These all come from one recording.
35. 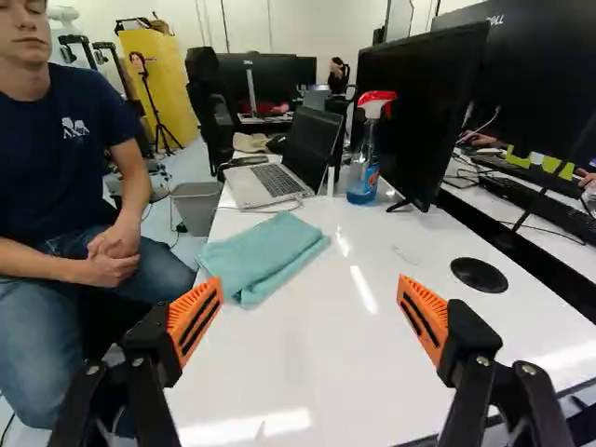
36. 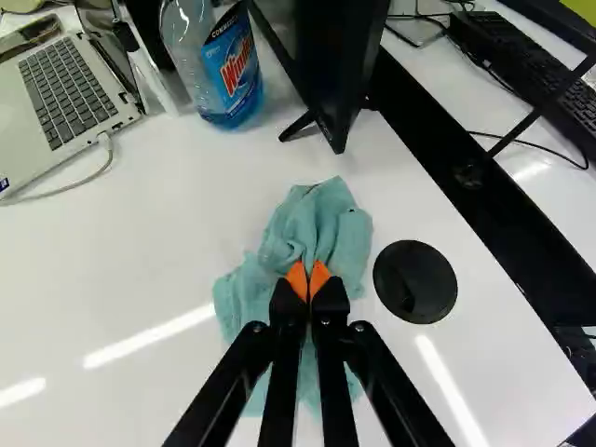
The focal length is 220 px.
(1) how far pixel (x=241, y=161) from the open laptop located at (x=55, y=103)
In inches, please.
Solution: 12.6 in
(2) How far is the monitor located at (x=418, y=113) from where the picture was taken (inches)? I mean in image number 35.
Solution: 19.3 in
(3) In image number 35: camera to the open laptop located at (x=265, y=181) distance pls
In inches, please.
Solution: 28.7 in
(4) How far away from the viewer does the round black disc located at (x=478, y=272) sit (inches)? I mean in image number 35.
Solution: 15.9 in
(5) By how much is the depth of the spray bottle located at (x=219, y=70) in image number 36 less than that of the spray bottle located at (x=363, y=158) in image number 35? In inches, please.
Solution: 12.4 in
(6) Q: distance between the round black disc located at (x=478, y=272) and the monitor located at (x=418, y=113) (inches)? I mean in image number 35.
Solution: 14.0 in
